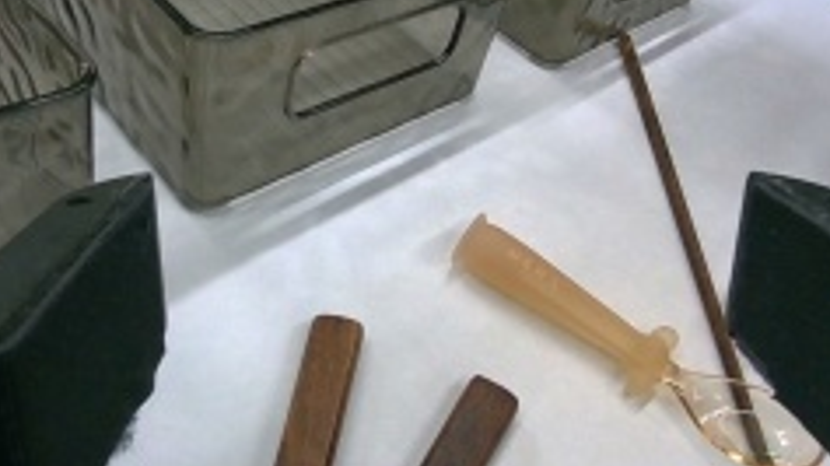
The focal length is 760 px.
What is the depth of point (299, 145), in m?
0.28
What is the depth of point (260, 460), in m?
0.21
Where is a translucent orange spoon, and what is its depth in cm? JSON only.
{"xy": [495, 257], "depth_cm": 26.2}
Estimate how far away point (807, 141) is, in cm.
37.8
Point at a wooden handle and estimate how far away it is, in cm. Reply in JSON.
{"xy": [330, 362], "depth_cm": 22.3}
